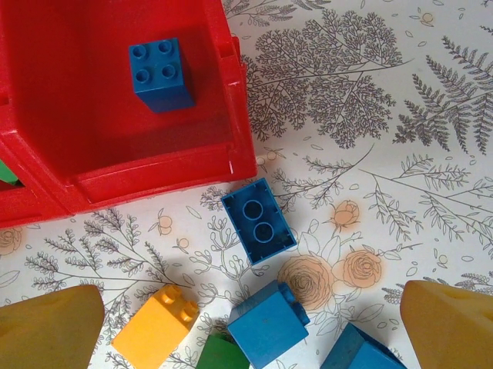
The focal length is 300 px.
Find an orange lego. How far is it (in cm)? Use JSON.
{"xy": [159, 326], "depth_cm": 17.9}
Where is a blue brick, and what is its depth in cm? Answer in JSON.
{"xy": [158, 63], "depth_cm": 18.5}
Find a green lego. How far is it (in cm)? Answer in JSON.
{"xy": [221, 354], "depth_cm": 19.0}
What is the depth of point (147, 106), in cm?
22.2
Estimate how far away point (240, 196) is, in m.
0.199
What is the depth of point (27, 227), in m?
0.220
